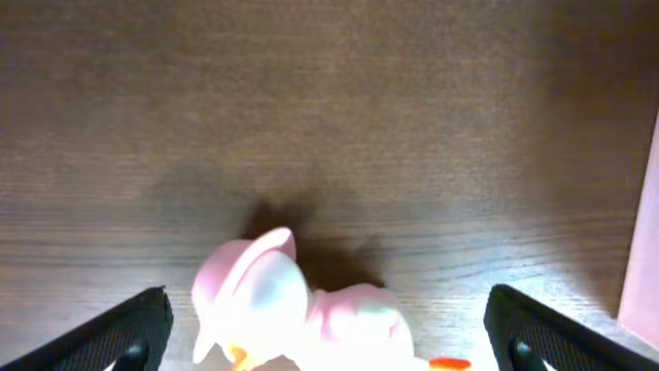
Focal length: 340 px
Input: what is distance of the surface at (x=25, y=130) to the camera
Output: It's roughly 16.9cm from the lens.
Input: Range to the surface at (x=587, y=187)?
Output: The surface at (x=587, y=187) sits about 17.7cm away.
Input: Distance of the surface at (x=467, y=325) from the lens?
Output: 18.9cm.
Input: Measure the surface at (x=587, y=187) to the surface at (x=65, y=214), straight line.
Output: Somewhere around 27.9cm.
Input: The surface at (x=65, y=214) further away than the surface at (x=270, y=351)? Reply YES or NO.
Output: YES
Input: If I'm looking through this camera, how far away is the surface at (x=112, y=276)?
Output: Roughly 18.1cm.
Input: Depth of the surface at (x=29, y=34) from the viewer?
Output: About 16.2cm.
